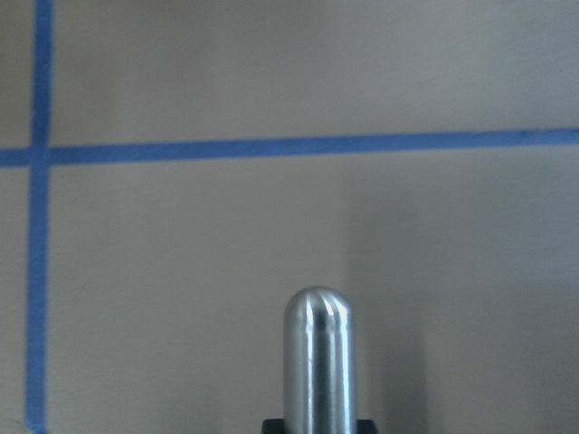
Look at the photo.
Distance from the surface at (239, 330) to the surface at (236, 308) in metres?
About 0.010 m, straight-line.
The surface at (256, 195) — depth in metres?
It's 0.204 m away.
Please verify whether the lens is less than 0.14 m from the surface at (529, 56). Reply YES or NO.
NO
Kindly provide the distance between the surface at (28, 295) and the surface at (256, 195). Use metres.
It comes to 0.114 m.
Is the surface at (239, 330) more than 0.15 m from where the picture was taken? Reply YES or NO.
YES
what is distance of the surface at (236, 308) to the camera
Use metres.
0.197 m from the camera.
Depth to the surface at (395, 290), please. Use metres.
Depth: 0.204 m.
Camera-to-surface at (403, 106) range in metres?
Its depth is about 0.214 m.
